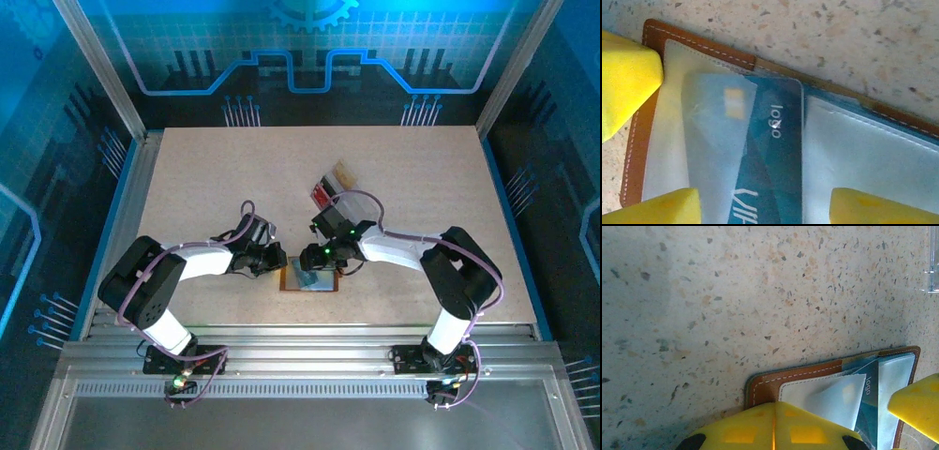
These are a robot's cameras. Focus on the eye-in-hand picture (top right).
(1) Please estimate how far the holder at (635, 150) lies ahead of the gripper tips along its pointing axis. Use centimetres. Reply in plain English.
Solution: Ignoring sideways offset, the holder at (635, 150) is ahead of the fingertips along the tool axis by 5.6 cm.
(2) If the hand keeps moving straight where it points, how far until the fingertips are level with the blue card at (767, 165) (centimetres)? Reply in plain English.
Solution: Looking down the gripper's axis, the fingertips are behind the blue card at (767, 165) by 2.1 cm.
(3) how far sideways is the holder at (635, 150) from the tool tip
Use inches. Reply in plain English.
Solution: The left-right offset of the holder at (635, 150) with respect to the end effector is 2.6 in left.
